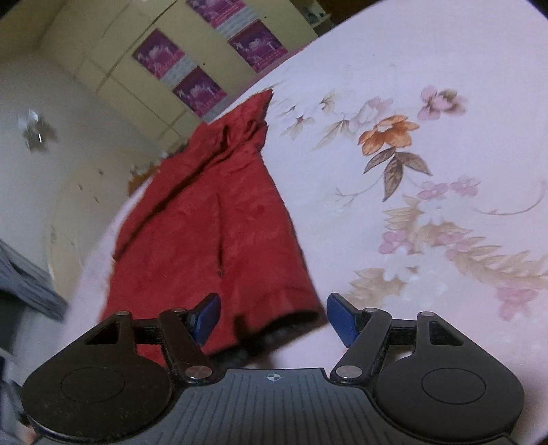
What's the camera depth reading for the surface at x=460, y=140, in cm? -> 17.8
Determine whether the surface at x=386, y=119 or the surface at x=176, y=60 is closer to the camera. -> surface at x=386, y=119
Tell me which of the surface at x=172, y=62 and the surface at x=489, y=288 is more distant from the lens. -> surface at x=172, y=62
